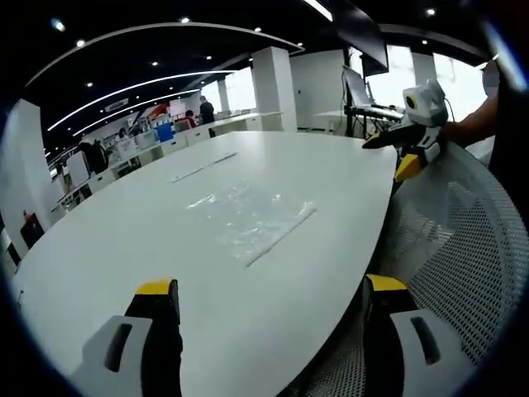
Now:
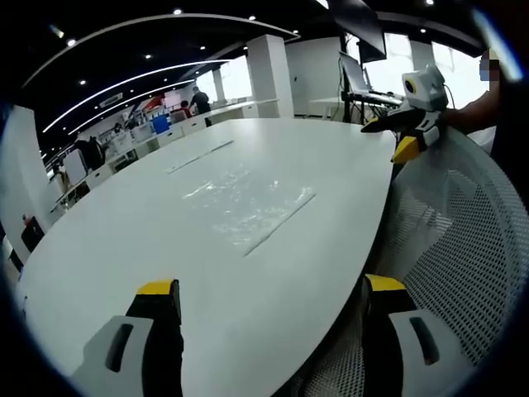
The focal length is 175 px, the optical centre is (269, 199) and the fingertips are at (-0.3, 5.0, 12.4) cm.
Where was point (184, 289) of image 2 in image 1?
[183, 293]
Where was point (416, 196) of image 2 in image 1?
[416, 210]
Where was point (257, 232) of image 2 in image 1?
[258, 245]
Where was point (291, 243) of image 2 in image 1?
[291, 256]
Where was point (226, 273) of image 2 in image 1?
[227, 283]
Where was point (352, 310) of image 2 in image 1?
[351, 321]
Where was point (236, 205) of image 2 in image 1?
[238, 218]
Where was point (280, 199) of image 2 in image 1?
[282, 213]
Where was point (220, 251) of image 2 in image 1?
[221, 261]
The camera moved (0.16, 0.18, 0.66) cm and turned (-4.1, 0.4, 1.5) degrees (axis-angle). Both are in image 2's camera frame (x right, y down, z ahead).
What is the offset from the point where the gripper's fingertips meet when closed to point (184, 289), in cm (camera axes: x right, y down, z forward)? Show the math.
In image 1: (183, 293)
Lens distortion: too large to triangulate
Estimated depth ≈ 18.2 cm
Right of the camera ≈ -10.7 cm
Down from the camera ≈ 11.5 cm
From the fingertips = (right, down, depth) − fingertips = (-10.7, 11.5, 18.2) − (-0.3, 5.0, 12.4) = (-10.4, 6.5, 5.8) cm
Would closing now pinch that exact spot? no
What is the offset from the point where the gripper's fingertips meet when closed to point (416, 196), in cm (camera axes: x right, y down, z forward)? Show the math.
In image 1: (416, 210)
Lens distortion: too large to triangulate
Estimated depth ≈ 20.1 cm
Right of the camera ≈ 22.9 cm
Down from the camera ≈ -0.5 cm
From the fingertips = (right, down, depth) − fingertips = (22.9, -0.5, 20.1) − (-0.3, 5.0, 12.4) = (23.2, -5.5, 7.7) cm
Would closing now pinch that exact spot? no
